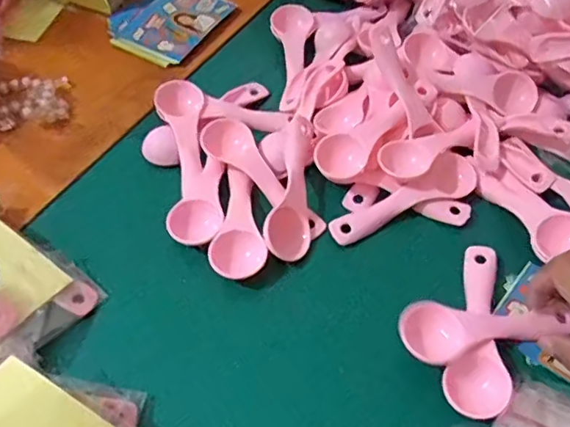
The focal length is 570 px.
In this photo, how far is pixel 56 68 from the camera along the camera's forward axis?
1.584 ft

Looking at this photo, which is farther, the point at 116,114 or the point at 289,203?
the point at 116,114

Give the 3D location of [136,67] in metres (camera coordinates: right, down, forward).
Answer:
(-0.122, -0.120, 0.479)

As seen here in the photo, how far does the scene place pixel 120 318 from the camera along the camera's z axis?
0.364 metres

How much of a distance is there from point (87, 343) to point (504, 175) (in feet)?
0.977

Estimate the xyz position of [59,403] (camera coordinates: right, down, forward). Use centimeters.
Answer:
(-11.3, 9.5, 29.2)

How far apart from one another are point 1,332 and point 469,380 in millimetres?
261

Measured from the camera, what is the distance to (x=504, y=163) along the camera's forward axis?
0.400 meters

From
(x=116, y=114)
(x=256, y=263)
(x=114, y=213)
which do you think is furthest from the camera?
(x=116, y=114)

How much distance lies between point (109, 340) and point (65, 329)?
2.6cm

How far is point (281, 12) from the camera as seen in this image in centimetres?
49.2

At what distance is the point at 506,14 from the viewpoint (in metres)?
0.434

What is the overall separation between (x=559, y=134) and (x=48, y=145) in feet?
1.238

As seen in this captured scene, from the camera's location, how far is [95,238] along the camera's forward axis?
39.3cm

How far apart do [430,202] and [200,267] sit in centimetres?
16.2

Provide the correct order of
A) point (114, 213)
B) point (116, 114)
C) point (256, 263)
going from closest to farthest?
point (256, 263) → point (114, 213) → point (116, 114)

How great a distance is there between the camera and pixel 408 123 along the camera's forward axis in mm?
407

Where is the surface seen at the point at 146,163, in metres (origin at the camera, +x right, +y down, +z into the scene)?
(-0.101, -0.037, 0.424)

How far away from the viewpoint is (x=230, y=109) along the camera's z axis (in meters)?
0.439

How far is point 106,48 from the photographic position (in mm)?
498

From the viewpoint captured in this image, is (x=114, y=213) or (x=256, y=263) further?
(x=114, y=213)

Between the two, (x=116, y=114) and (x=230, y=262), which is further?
(x=116, y=114)

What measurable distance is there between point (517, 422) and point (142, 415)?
204 mm
